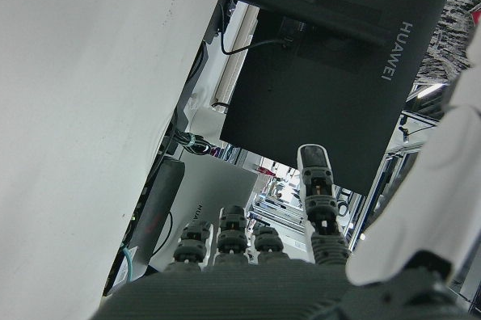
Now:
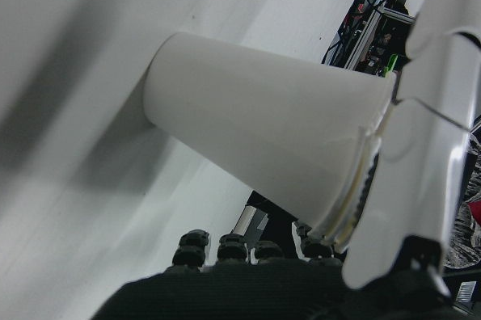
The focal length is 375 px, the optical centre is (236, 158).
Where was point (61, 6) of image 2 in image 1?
out of view
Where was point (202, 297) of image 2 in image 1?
on the gripper
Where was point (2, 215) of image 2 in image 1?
out of view
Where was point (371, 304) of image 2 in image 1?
on the gripper
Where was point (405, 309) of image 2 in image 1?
on the gripper
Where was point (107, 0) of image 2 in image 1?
out of view
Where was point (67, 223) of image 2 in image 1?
out of view
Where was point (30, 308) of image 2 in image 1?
out of view
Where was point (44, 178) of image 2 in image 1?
out of view
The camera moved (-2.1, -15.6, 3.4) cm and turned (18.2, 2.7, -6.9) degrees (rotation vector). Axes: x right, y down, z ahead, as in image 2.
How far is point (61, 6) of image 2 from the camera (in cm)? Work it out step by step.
Same point in image 1: out of view, so can't triangulate
Depth ≈ 12.0 cm
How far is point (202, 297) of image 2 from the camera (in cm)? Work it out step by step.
Same point in image 1: it moves with the camera, so can't triangulate
Depth ≈ 8.9 cm
